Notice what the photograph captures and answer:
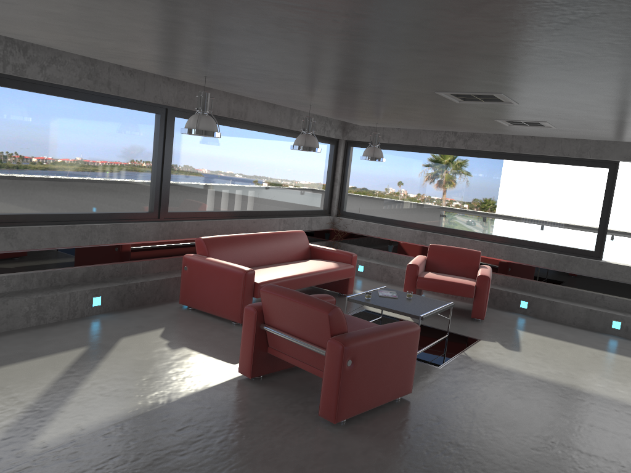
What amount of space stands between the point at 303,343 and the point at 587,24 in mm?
2939

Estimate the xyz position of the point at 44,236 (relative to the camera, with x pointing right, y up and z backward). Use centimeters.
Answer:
(-288, 0, -581)

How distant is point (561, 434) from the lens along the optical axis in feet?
14.4

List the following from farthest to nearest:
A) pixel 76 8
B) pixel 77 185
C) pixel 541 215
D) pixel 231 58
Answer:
pixel 541 215 → pixel 77 185 → pixel 231 58 → pixel 76 8

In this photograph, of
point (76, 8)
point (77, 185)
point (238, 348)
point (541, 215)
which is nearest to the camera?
point (76, 8)

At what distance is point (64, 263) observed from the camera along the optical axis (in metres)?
6.05

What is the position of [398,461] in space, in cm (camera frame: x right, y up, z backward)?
(56, -152, -370)

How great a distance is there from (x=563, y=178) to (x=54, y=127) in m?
7.19

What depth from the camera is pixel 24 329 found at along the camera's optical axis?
5.40 metres

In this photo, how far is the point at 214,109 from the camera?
24.8ft

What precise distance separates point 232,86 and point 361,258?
5072 millimetres

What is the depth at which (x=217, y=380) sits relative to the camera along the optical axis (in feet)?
15.4

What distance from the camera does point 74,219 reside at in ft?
20.3

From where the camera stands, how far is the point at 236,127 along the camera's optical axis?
8.20m

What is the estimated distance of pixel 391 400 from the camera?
455 cm

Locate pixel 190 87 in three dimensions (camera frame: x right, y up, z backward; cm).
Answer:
(-163, 195, -714)

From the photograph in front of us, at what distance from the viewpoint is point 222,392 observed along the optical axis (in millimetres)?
4466

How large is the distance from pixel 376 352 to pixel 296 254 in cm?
410

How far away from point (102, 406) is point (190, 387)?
72 centimetres

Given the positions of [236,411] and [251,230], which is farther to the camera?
[251,230]

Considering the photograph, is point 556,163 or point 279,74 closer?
point 279,74

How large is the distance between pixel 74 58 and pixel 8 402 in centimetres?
360

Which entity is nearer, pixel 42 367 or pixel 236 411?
pixel 236 411
